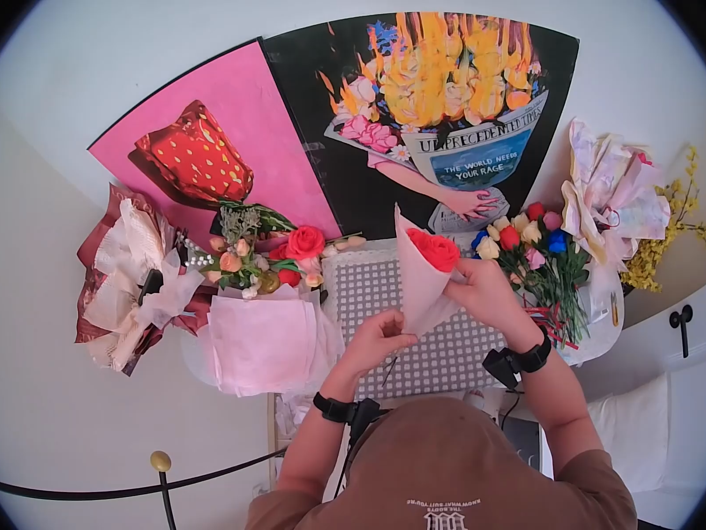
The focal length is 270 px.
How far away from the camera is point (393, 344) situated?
42.2 centimetres

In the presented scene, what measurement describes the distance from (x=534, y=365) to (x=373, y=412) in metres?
0.264

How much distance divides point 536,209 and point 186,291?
2.664ft

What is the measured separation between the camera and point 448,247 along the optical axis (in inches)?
12.55

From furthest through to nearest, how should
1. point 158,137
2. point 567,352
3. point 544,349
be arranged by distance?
point 567,352 → point 158,137 → point 544,349

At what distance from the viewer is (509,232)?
550 mm

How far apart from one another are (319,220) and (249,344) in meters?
0.351

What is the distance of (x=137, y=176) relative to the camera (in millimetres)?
486

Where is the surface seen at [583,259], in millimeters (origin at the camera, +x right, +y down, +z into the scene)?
(554, -22, 480)

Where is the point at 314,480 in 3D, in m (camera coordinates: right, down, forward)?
(-0.063, 0.356, 0.344)

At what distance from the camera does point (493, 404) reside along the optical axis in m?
1.073

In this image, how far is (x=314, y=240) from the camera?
656 millimetres

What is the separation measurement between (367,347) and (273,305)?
1.041 ft

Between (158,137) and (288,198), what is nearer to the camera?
(158,137)

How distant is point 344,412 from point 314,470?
0.115m

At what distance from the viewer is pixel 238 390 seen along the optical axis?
22.22 inches

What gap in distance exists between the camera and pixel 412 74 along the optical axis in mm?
305

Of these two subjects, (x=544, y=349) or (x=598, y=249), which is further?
(x=598, y=249)

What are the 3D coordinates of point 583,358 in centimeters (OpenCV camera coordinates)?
(56.6, 21.8, 45.6)

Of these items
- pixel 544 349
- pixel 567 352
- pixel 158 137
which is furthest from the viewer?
pixel 567 352

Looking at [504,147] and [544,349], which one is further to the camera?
[504,147]

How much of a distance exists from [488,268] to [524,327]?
3.77 inches

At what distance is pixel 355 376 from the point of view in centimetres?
41.3
